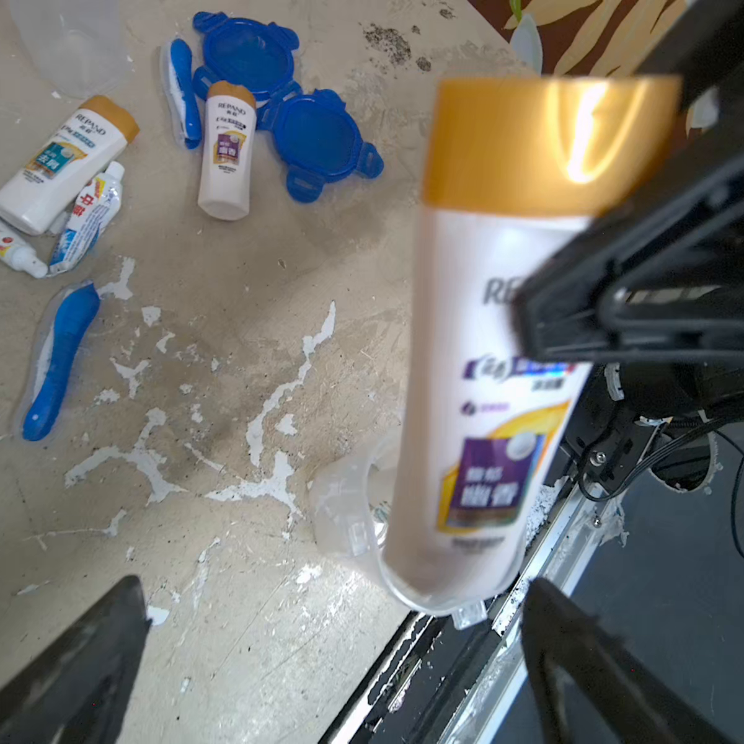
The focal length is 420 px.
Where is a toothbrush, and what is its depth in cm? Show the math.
Position in the image: (173, 55)
Edge pixels: (173, 38), (188, 148)
Apparent size = sqrt((188 - 173)**2 + (148 - 38)**2) = 111 px
Actual size ~ 9.9 cm
Distance from the camera = focal length * actual size / apparent size = 420 * 9.9 / 111 = 37.5 cm
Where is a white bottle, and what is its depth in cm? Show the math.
Position in the image: (91, 137)
Edge pixels: (10, 223), (121, 107)
Apparent size = sqrt((121 - 10)**2 + (223 - 107)**2) = 161 px
Actual size ~ 12.1 cm
Distance from the camera = focal length * actual size / apparent size = 420 * 12.1 / 161 = 31.6 cm
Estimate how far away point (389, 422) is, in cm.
33.9
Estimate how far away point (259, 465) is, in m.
0.303
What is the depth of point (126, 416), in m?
0.289
